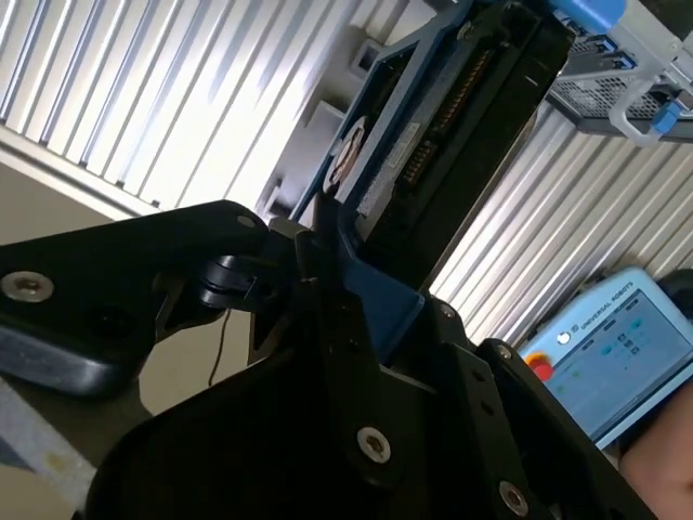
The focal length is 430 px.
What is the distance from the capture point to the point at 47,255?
0.246 ft

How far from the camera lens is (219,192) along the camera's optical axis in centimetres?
48.0

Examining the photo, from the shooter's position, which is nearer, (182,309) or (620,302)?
(182,309)

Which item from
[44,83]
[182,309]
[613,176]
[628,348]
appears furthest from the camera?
[628,348]

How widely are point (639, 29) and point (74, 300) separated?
361mm

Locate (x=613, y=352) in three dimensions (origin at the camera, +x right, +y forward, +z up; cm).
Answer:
(34.2, 54.2, -12.1)

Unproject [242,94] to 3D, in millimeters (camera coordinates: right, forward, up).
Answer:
(-107, 444, 169)

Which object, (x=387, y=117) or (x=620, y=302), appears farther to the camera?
(x=620, y=302)

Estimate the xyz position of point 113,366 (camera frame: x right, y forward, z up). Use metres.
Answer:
(-0.035, 0.065, -0.017)

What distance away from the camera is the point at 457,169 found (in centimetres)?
12.4

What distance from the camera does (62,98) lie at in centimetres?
43.6

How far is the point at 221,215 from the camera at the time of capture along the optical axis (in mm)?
109

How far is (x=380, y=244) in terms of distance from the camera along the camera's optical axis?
128 millimetres

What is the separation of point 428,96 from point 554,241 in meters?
0.448

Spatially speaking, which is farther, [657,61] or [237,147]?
[237,147]

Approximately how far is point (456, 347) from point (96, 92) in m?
0.476

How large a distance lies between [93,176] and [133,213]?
0.056 metres

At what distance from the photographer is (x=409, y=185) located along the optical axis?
0.127 meters

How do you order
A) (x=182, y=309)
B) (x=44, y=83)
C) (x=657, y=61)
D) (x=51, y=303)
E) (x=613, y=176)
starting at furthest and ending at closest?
(x=613, y=176) → (x=44, y=83) → (x=657, y=61) → (x=182, y=309) → (x=51, y=303)

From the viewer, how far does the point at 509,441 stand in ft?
0.263

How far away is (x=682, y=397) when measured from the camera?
61.6 centimetres

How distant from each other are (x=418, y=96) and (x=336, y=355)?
103 millimetres

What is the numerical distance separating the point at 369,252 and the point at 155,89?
0.407 meters
